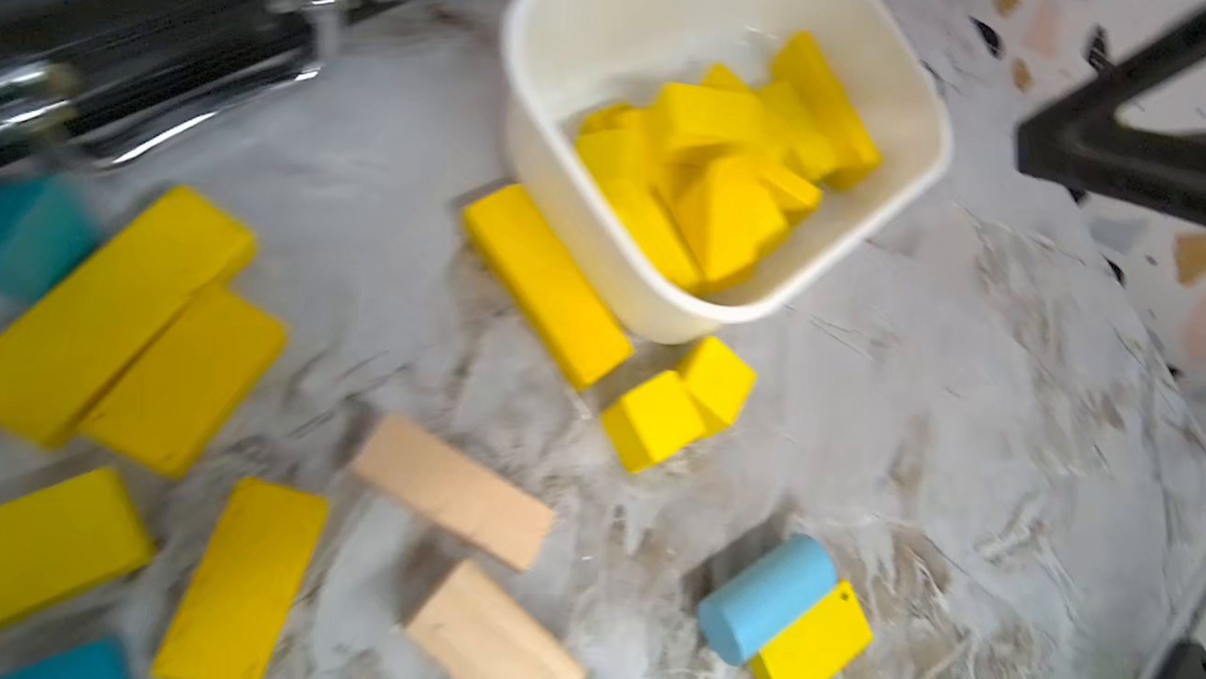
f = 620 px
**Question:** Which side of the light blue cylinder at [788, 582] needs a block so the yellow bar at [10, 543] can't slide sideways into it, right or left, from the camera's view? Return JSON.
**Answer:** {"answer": "left"}

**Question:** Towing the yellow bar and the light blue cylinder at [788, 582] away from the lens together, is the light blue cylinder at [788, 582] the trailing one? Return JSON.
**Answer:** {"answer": "no"}

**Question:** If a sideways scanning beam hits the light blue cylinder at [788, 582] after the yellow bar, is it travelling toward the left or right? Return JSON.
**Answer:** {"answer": "right"}

